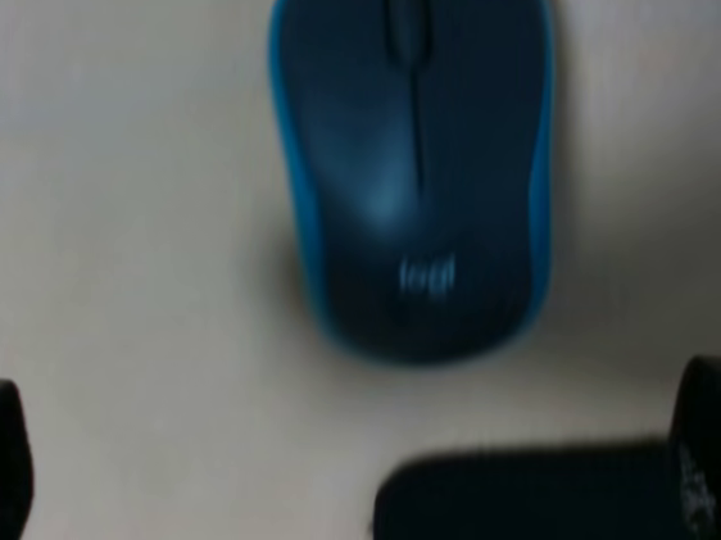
According to the wrist camera, the mouse at (413,143) sits relative to the claw's center line at 34 mm up.
The axial distance from the jaws to the mouse at (413,143) is 44 mm.
